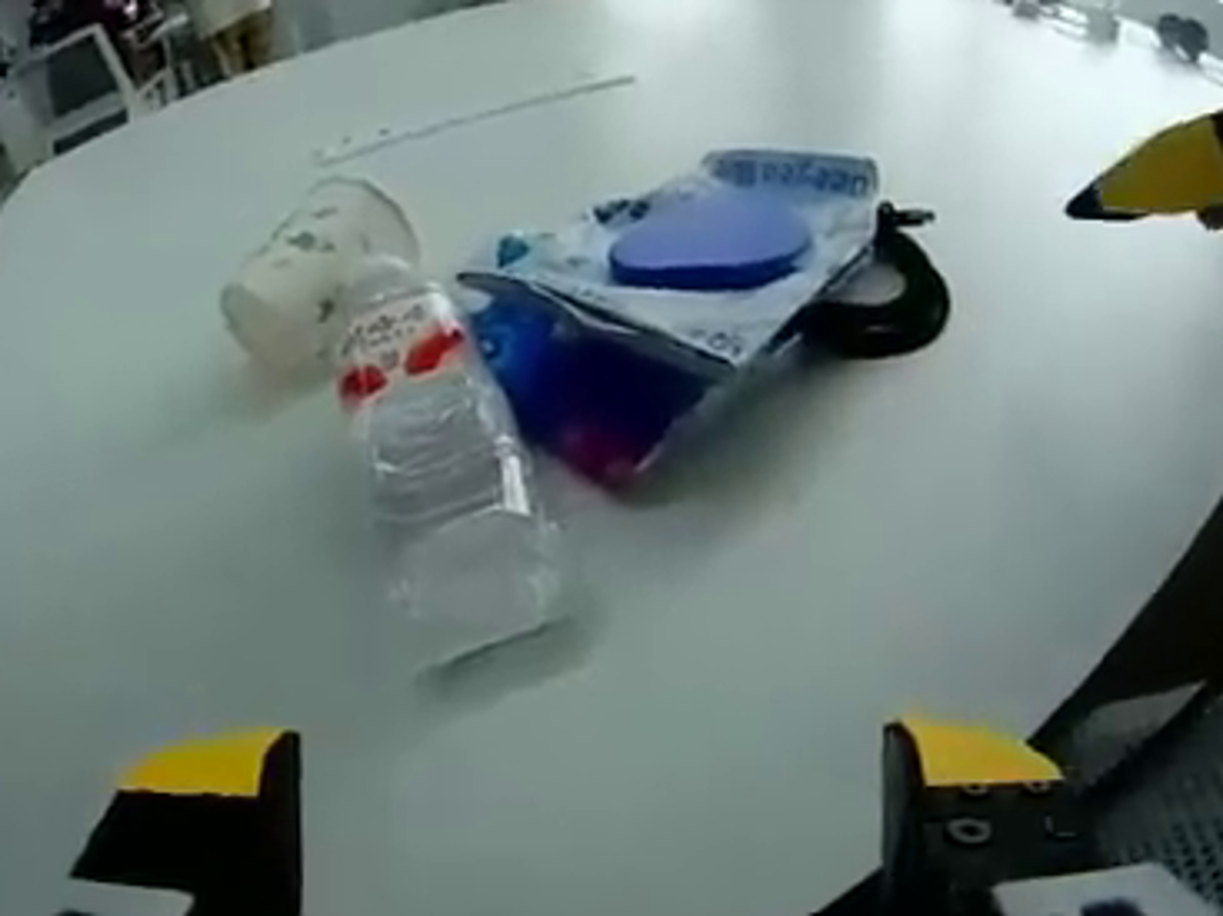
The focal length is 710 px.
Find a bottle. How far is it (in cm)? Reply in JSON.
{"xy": [428, 467], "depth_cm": 19.8}
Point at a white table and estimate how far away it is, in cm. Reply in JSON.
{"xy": [101, 501], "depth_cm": 26.3}
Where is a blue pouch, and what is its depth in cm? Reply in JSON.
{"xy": [678, 274], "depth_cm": 25.9}
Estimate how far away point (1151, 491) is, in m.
0.215
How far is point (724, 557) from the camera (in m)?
0.222
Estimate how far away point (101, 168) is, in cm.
68.5
